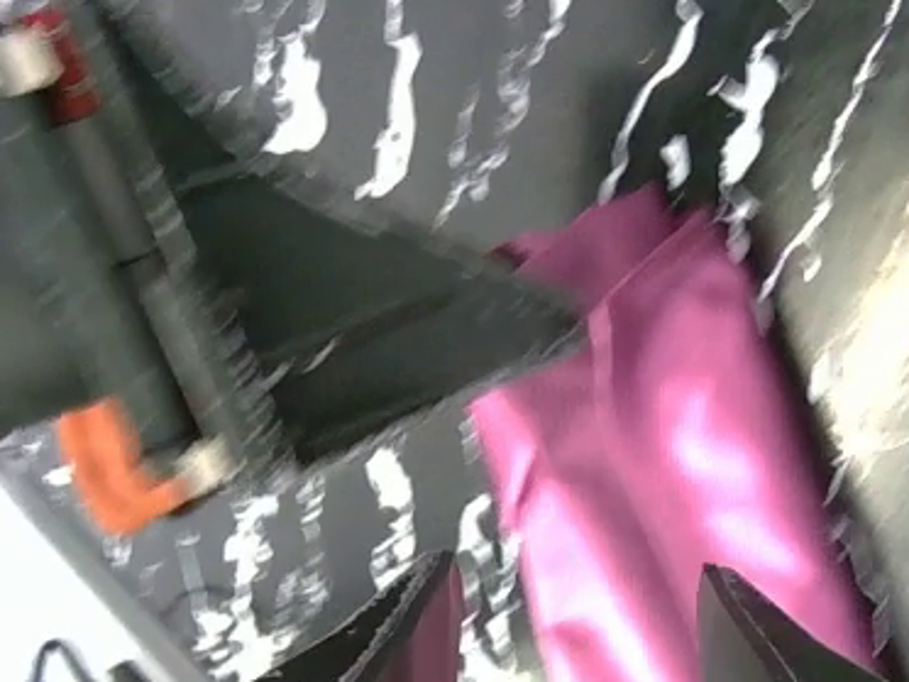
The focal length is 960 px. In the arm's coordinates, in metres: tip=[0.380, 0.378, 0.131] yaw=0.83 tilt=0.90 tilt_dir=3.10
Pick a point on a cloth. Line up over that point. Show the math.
Cloth: at (648, 458)
Spot straight below the gripper: (873, 446)
Gap right in the image ≈ -0.045 m
Gap up in the image ≈ -0.002 m
Image right, in the arm's axes = (cos(yaw), sin(yaw)) = (cos(0.83), sin(0.83)) = (0.675, 0.738)
Image up, in the arm's axes = (-sin(yaw), cos(yaw)) = (-0.738, 0.675)
Move = gap right × image right + gap up × image up = -0.045 × (0.675, 0.738) + (-0.002) × (-0.738, 0.675) = (-0.029, -0.035) m
Target = tip + move = (0.380, 0.378) + (-0.029, -0.035) = (0.351, 0.343) m
Length of the move = √((-0.029)² + (-0.035)²) = 0.045 m
Lined up to begin with (within 0.02 m)? 0.045 ≥ 0.02, so no
